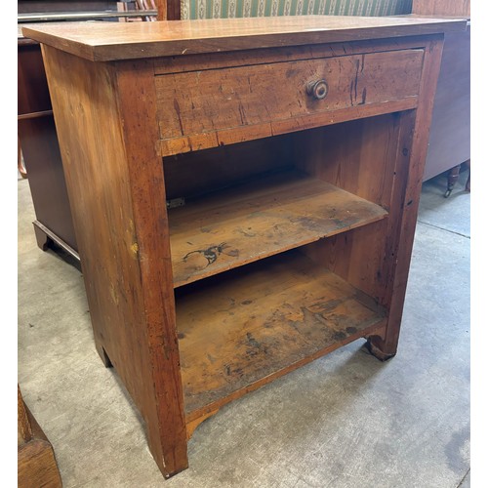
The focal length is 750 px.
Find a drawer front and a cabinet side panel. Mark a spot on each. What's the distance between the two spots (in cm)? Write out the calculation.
Drawer front: pixel (280, 96), depth ≈ 140.8 cm
Cabinet side panel: pixel (122, 236), depth ≈ 140.7 cm
Difference in the image plane ≈ 40.0 cm
Depth difference = 140.8 - 140.7 = 0.1 cm
Distance = √(difference in the image plane² + depth difference²) = √(40.0² + 0.1²) = 40.0 cm
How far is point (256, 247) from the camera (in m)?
1.619
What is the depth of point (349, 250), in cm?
196.3
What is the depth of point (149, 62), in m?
1.244
